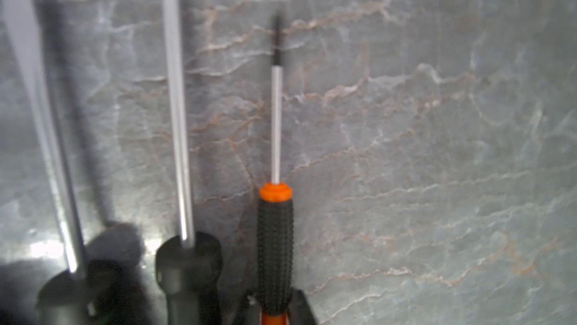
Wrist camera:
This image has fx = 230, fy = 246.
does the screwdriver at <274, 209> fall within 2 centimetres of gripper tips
No
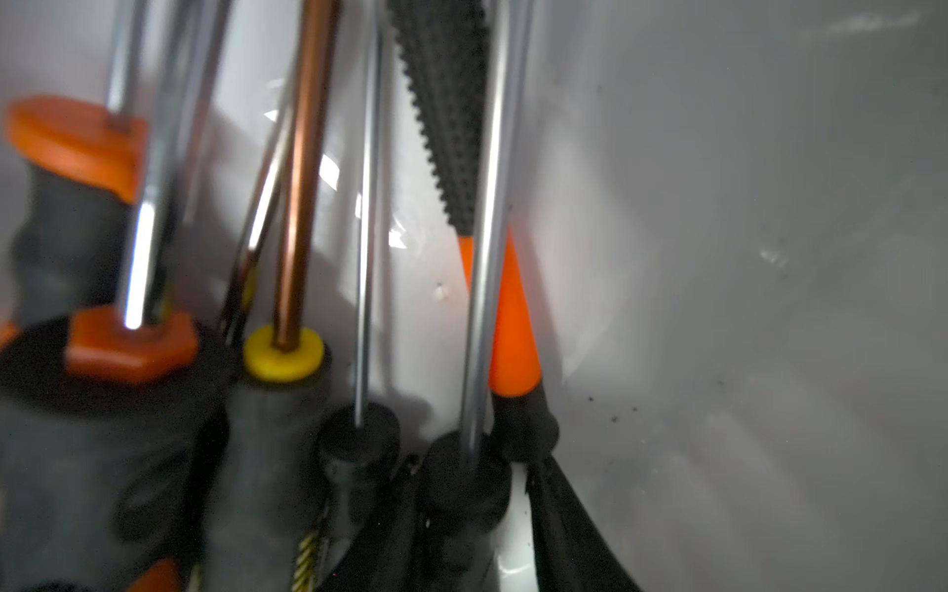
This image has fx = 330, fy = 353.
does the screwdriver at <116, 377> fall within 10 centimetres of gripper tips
Yes
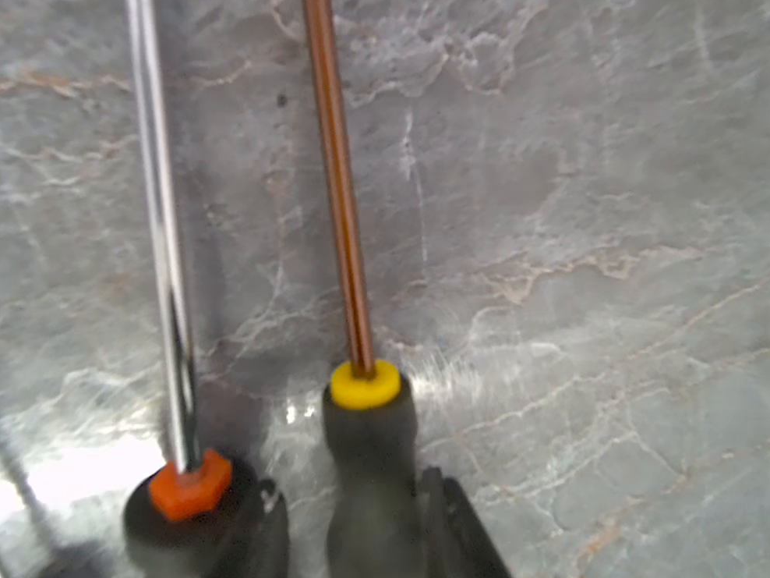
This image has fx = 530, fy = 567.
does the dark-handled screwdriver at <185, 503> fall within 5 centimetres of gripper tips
Yes
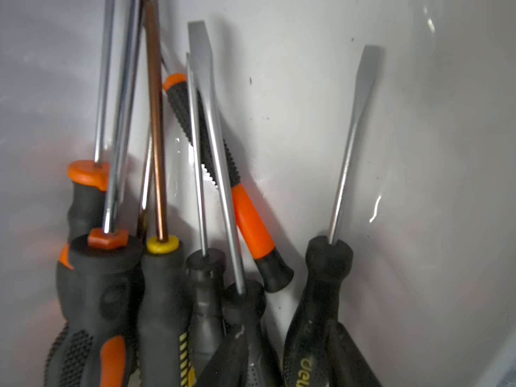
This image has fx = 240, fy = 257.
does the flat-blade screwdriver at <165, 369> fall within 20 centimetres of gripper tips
Yes
